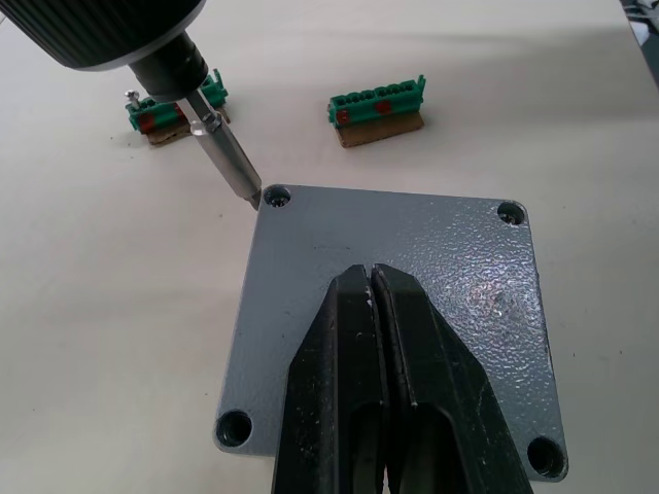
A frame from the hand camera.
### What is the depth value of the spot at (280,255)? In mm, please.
roughly 107 millimetres

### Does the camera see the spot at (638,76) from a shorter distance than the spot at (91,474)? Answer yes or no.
no

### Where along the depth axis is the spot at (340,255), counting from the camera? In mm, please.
roughly 105 millimetres

